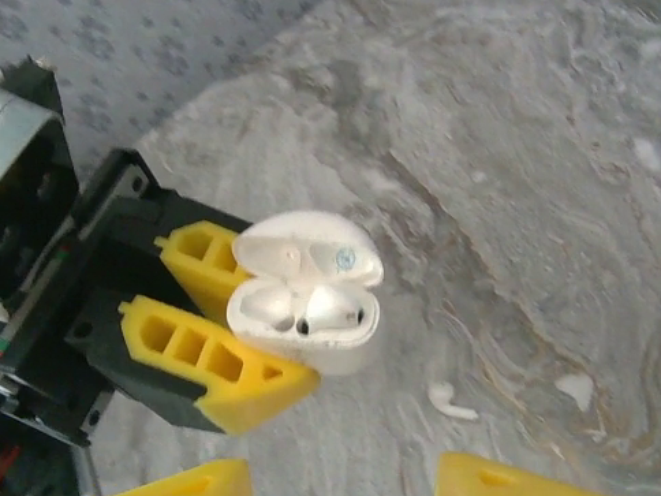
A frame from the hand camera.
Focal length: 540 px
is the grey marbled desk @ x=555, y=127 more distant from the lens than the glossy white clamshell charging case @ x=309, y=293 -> Yep.
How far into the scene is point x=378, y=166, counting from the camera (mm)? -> 459mm.
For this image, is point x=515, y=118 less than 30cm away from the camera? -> Nope.
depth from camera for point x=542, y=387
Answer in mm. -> 302mm.
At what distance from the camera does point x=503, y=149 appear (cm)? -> 41.8cm.
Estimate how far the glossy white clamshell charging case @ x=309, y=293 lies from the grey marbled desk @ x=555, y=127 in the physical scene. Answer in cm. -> 32.5cm.
